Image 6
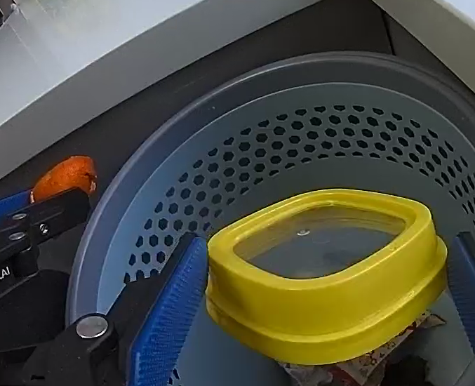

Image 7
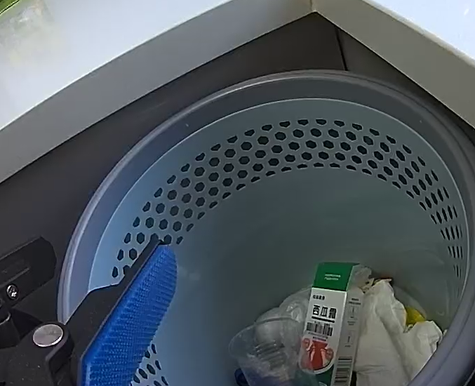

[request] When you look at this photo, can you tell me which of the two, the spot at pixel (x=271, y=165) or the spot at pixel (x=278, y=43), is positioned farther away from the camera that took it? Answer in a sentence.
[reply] Given the spot at pixel (x=271, y=165) and the spot at pixel (x=278, y=43), the farther one from the lens is the spot at pixel (x=271, y=165).
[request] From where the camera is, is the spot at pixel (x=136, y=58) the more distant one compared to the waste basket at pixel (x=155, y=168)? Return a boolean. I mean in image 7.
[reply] false
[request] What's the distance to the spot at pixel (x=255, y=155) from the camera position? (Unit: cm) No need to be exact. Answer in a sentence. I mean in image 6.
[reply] The camera sees the spot at pixel (x=255, y=155) at a depth of 33 centimetres.
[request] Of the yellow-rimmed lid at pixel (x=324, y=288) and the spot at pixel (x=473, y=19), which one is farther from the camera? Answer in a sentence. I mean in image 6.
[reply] Between the spot at pixel (x=473, y=19) and the yellow-rimmed lid at pixel (x=324, y=288), the one lying at greater depth is the spot at pixel (x=473, y=19).
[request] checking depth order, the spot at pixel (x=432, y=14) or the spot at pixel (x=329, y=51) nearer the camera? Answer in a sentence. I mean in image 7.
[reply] From the camera's viewpoint, the closer of the spot at pixel (x=432, y=14) and the spot at pixel (x=329, y=51) is the spot at pixel (x=432, y=14).
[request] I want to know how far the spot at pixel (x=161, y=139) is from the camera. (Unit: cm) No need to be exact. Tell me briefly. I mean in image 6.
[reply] The depth of the spot at pixel (x=161, y=139) is 30 centimetres.
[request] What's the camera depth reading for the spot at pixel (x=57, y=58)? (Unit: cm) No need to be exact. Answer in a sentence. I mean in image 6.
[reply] The camera depth at the spot at pixel (x=57, y=58) is 31 centimetres.
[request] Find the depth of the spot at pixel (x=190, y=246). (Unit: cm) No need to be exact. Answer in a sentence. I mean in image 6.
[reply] In camera coordinates, the spot at pixel (x=190, y=246) has a depth of 11 centimetres.
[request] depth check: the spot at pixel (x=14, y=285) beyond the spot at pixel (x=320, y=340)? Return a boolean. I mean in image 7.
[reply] false
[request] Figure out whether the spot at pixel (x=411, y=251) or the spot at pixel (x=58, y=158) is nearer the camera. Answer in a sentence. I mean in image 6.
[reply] Comparing the spot at pixel (x=58, y=158) and the spot at pixel (x=411, y=251), the smaller distance from the camera belongs to the spot at pixel (x=411, y=251).
